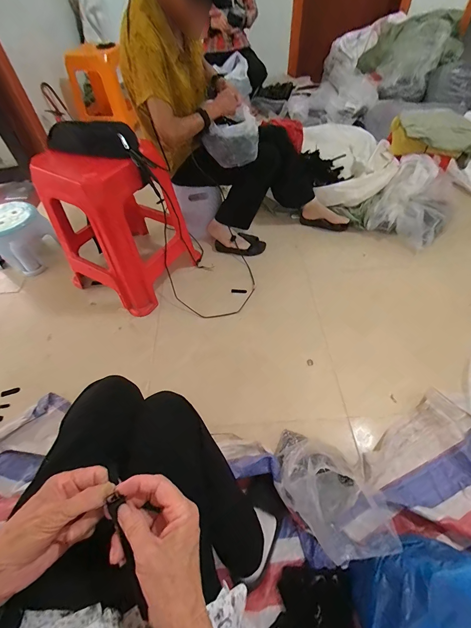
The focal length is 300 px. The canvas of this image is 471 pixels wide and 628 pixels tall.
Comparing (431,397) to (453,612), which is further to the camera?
(431,397)

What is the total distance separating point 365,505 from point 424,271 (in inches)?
34.59

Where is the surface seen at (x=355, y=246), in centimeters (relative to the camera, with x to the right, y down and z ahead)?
(51.4, -29.0, 126.1)

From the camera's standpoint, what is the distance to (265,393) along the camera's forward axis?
0.900 meters

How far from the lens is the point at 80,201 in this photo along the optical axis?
86.1 centimetres

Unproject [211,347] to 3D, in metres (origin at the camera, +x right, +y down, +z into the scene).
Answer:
(-0.080, 0.113, 1.000)

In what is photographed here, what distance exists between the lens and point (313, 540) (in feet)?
2.208

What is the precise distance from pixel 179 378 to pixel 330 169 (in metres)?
1.127

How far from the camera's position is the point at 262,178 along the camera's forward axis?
1.212m

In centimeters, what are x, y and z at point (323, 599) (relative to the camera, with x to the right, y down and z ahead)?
(18.1, 58.4, 60.5)

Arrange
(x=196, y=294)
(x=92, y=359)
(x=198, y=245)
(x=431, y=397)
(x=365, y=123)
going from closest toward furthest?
(x=431, y=397) → (x=92, y=359) → (x=196, y=294) → (x=198, y=245) → (x=365, y=123)

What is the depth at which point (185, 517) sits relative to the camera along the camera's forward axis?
0.302m

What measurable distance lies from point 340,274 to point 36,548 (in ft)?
3.908

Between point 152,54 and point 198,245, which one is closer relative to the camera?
point 152,54

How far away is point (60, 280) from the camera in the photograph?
1.139 m

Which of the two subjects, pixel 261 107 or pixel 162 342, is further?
pixel 261 107

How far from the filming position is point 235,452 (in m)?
0.740

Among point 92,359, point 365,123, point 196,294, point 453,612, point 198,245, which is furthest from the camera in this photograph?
point 365,123

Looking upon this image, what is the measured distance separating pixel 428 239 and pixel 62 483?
1.412 meters

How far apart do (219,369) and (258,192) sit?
764 mm

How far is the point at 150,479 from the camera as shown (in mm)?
324

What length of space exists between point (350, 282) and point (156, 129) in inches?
36.49

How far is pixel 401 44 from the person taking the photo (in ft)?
6.600
